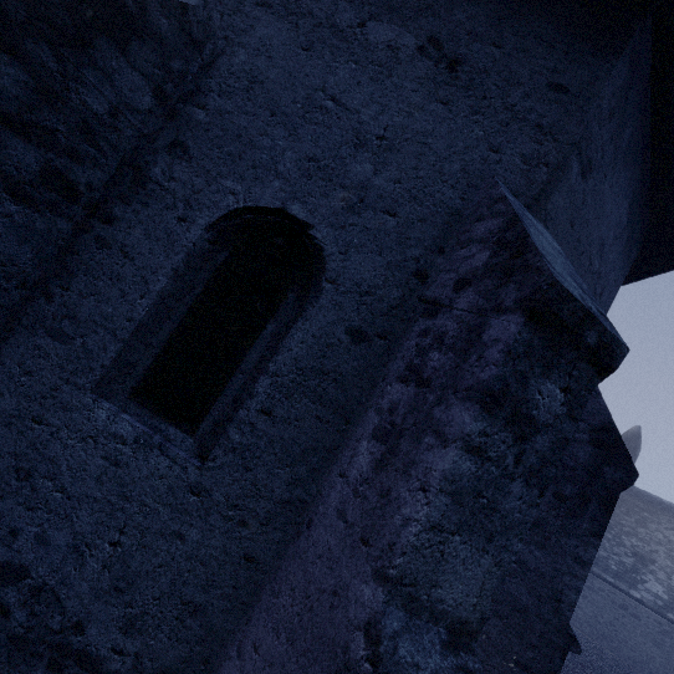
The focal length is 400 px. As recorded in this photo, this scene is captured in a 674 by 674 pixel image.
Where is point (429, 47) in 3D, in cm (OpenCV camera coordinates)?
(79, -242, 343)

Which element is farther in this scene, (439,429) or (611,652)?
(611,652)

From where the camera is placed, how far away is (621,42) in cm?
341

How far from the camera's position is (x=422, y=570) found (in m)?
1.75

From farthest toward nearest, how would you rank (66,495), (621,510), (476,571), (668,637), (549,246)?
1. (621,510)
2. (668,637)
3. (66,495)
4. (549,246)
5. (476,571)

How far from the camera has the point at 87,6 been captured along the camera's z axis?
261 cm

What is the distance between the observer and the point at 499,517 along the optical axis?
6.29ft

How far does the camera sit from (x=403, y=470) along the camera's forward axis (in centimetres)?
205

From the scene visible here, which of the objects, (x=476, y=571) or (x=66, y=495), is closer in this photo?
(x=476, y=571)

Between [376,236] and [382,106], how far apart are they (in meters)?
1.14

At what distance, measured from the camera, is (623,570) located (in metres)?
20.1

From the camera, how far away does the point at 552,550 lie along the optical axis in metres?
4.18

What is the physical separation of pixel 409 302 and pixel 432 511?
1608mm

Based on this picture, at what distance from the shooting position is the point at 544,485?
6.64ft

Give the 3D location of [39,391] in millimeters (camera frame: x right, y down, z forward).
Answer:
(-2126, 393, 2905)

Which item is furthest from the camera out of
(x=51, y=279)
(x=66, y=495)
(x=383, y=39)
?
(x=383, y=39)

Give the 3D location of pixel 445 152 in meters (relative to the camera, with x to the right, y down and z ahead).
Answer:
(0.88, -1.48, 3.23)

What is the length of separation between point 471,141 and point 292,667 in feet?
12.2

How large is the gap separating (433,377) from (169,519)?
203 centimetres

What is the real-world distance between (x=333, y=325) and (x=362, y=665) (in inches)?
78.8

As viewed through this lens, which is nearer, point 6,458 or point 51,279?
point 6,458

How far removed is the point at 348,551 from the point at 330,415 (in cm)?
97

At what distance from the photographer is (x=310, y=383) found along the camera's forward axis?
2881 millimetres
